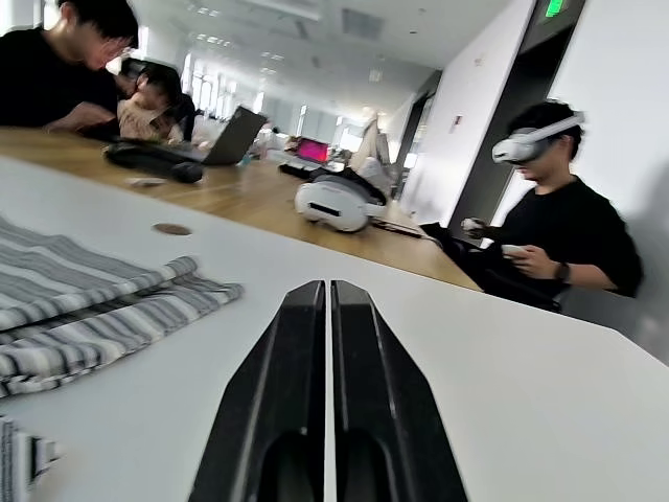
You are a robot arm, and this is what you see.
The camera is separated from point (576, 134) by one hundred centimetres.
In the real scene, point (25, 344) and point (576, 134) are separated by one hundred thirty-three centimetres, point to point.
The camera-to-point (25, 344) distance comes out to nineteen centimetres.
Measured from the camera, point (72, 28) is ninety-four centimetres away.
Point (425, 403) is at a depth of six centimetres.
